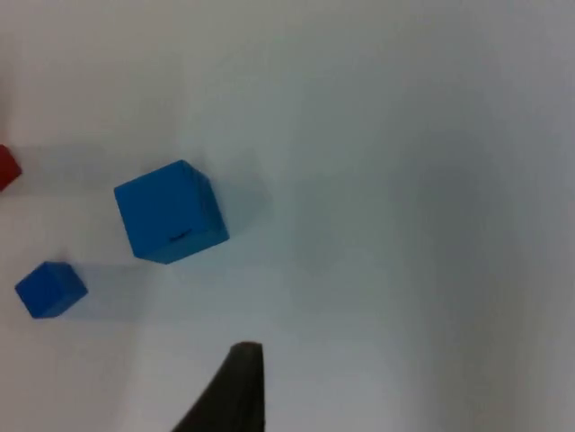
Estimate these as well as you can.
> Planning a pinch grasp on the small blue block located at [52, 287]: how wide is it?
Roughly 3.9 cm.
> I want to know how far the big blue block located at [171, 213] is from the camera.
Roughly 33.8 cm from the viewpoint.
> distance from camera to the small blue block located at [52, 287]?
I'd estimate 36.9 cm.
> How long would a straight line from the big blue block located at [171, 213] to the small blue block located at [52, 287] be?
It comes to 10.3 cm.
